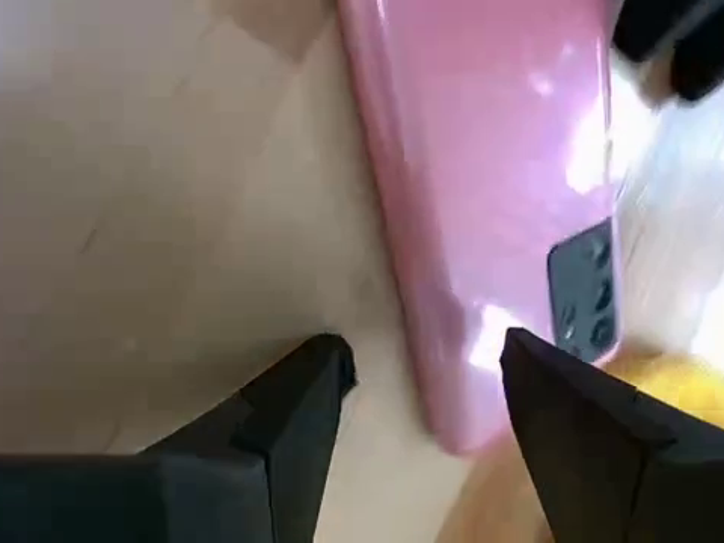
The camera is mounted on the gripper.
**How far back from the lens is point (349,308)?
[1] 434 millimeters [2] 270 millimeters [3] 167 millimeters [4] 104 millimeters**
[4]

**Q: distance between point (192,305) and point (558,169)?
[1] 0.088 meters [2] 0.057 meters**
[1]

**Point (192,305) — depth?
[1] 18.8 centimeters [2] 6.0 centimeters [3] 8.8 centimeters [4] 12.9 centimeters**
[3]

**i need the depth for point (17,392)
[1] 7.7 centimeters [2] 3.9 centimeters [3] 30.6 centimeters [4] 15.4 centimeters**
[1]

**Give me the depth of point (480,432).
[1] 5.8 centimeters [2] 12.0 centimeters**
[2]

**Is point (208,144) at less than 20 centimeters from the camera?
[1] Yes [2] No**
[1]

